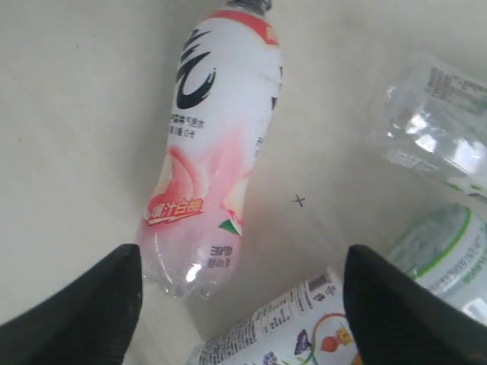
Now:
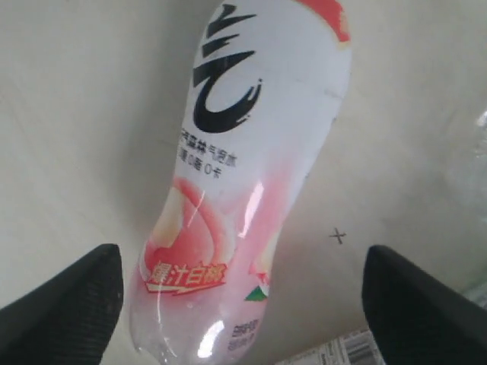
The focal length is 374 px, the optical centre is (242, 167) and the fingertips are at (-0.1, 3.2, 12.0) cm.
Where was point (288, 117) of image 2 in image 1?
[236, 92]
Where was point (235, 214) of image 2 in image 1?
[206, 162]
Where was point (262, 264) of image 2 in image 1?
[231, 203]
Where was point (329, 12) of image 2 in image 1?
[258, 27]
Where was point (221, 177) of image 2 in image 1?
[195, 137]
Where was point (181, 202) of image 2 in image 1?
[171, 162]
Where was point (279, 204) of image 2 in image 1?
[238, 156]
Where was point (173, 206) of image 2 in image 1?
[165, 167]
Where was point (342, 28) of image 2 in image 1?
[269, 36]
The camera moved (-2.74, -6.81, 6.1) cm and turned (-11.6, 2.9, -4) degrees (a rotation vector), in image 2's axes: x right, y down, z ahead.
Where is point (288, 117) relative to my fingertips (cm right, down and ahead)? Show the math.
Same point in image 1: (236, 92)
Lens distortion: small
With the camera's turn undone = (236, 92) rotated by (11.6, -2.9, 4) degrees = (224, 8)
Parallax in y = 8 - 117 = -109 px
Pixels from centre = 8 - 167 = -159 px
Depth = (focal length · move down - pixels from centre · move ahead) / parallax = (374 · (-6.81) - (-159) · 6.1) / (-109) = (-2546.94 - (-969.9)) / (-109) = -1577.04 / (-109) = 14.5 cm
Right of the camera = (x - centre x) · depth / focal length = (288 - 242) · 14.5 / 374 = 1.8 cm
Down from the camera = (y - centre y) · depth / focal length = (117 - 167) · 14.5 / 374 = -1.9 cm
From the fingertips = (right, down, depth) - fingertips = (1.8, -1.9, 14.5) - (-0.1, 3.2, 12.0) = (1.9, -5.1, 2.5) cm
Between the fingers? no
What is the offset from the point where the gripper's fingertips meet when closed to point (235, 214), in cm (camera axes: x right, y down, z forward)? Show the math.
Same point in image 1: (206, 162)
Lens distortion: small
With the camera's turn undone = (206, 162) rotated by (11.6, -2.9, 4) degrees = (189, 81)
Parallax in y = 81 - 214 = -133 px
Pixels from centre = 81 - 167 = -86 px
Depth = (focal length · move down - pixels from centre · move ahead) / parallax = (374 · (-6.81) - (-86) · 6.1) / (-133) = (-2546.94 - (-524.6)) / (-133) = -2022.34 / (-133) = 15.2 cm
Right of the camera = (x - centre x) · depth / focal length = (235 - 242) · 15.2 / 374 = -0.3 cm
Down from the camera = (y - centre y) · depth / focal length = (214 - 167) · 15.2 / 374 = 1.9 cm
From the fingertips = (right, down, depth) - fingertips = (-0.3, 1.9, 15.2) - (-0.1, 3.2, 12.0) = (-0.2, -1.3, 3.2) cm
Between the fingers? no
